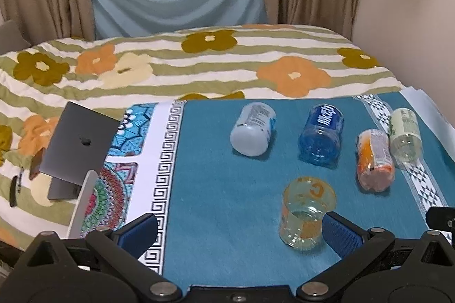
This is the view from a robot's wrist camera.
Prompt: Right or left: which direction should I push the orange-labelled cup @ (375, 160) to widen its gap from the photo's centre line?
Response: right

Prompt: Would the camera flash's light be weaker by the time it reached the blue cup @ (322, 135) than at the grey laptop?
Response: no

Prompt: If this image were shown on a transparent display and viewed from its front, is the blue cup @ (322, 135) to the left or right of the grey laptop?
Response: right

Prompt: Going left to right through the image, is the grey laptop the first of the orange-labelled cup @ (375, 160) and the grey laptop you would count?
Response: yes

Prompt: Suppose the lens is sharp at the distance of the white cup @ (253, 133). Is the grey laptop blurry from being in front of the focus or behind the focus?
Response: behind the focus

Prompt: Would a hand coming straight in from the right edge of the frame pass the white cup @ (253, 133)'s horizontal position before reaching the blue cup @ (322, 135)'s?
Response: no

